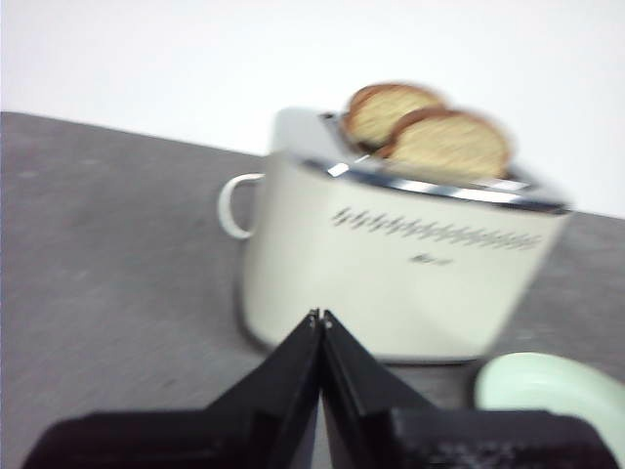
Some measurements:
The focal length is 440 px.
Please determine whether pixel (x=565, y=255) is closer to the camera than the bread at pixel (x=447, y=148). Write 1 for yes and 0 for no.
0
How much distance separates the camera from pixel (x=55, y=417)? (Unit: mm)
294 millimetres
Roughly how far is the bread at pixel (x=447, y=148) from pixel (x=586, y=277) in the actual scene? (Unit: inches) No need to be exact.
19 inches
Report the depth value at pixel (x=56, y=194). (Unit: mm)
535 millimetres
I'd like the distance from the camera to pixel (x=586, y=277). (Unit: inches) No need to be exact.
27 inches
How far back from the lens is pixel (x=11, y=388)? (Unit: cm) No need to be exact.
30 centimetres
